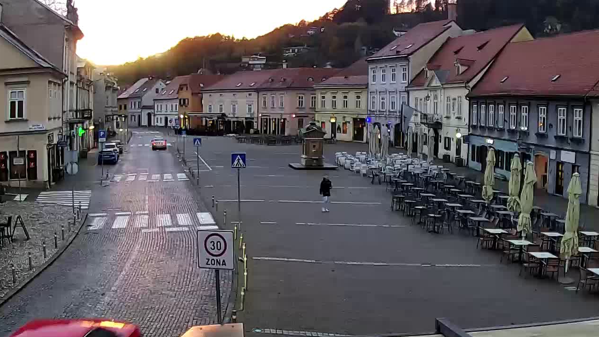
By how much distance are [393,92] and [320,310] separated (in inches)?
2322

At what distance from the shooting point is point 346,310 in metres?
15.9

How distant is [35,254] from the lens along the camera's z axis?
22.2 m

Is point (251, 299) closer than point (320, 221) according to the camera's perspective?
Yes

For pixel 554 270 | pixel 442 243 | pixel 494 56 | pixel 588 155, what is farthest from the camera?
pixel 494 56

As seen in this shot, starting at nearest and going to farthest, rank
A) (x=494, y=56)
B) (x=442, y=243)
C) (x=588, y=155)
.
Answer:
(x=442, y=243), (x=588, y=155), (x=494, y=56)

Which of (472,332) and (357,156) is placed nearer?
(472,332)

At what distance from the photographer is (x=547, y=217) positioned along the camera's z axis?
2563 cm

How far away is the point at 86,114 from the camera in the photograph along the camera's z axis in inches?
2490

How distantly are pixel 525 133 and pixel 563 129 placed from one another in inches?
181

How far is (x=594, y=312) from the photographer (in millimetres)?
15788

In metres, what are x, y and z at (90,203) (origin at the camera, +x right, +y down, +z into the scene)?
(-9.53, 1.63, 33.63)

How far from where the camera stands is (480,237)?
24.9 meters

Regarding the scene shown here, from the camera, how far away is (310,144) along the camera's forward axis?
50775mm

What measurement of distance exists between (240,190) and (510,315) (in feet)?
79.6

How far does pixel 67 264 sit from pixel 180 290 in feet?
16.4

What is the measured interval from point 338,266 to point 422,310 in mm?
4927

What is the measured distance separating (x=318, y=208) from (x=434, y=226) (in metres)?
6.58

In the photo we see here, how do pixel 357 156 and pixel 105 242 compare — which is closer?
pixel 105 242

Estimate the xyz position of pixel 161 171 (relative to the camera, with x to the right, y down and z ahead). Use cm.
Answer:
(-934, 22, 4979)

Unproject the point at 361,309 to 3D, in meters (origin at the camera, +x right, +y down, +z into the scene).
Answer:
(1.40, 3.19, 15.96)

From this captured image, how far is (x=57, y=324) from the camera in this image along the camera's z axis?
10621 millimetres

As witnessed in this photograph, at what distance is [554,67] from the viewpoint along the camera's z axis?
40.7 metres
